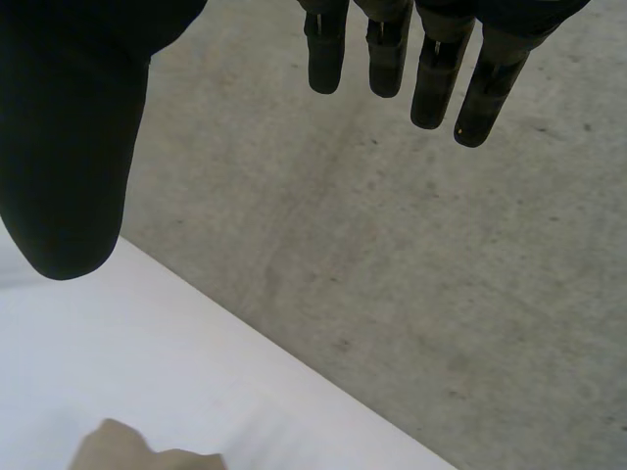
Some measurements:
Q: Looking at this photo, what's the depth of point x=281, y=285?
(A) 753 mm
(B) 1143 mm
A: A
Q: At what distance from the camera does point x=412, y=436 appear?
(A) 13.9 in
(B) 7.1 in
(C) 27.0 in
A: C
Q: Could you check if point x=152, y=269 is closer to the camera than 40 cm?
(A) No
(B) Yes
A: A
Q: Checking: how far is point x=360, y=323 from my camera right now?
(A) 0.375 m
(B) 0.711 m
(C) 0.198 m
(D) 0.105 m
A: B
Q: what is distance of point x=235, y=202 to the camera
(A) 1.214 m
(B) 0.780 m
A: B
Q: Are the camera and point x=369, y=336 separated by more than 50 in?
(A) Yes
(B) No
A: B
